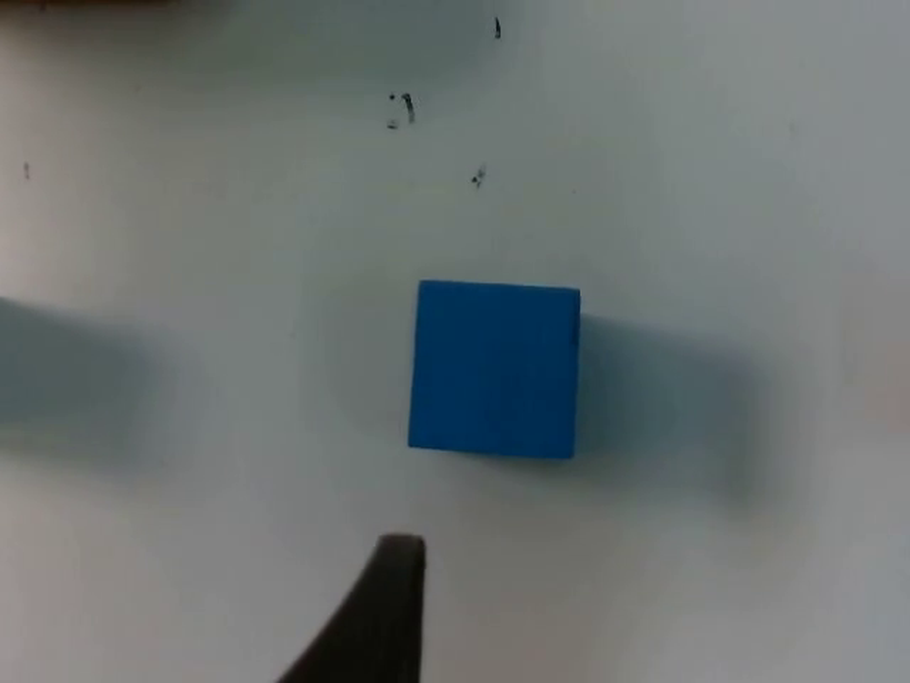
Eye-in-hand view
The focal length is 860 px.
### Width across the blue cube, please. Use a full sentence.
The physical width of the blue cube comes out to 4.9 cm.

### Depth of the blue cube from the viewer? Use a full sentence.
From the lens, the blue cube is about 25.6 cm away.

